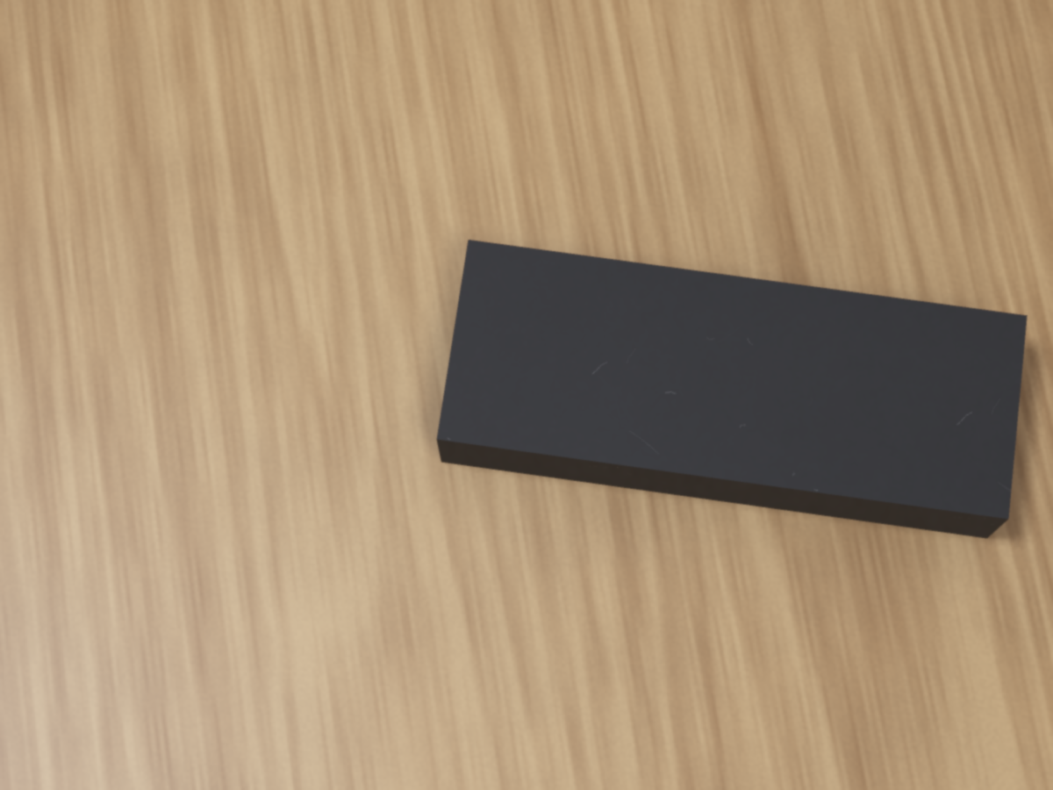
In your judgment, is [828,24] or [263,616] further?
[828,24]

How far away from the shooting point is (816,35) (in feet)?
1.281

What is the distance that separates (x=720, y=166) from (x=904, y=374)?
5.4cm

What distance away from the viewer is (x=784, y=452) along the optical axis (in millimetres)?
354

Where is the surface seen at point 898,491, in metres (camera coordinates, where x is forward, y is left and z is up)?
(0.352, -0.060, -0.016)

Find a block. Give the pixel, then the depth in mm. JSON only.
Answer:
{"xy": [734, 389], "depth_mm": 357}

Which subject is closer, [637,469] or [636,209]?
[637,469]

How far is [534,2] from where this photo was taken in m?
0.392

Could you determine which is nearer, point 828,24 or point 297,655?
point 297,655

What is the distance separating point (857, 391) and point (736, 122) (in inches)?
2.32

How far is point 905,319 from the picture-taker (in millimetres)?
359

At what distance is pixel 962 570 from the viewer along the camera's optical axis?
0.367m

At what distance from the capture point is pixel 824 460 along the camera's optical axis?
0.354 meters

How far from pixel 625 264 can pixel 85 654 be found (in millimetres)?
111

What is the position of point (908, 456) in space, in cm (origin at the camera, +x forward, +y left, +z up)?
(35.4, -6.2, -1.0)

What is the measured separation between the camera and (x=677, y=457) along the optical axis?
0.354m

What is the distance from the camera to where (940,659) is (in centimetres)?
36.3

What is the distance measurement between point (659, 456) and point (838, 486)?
0.029m
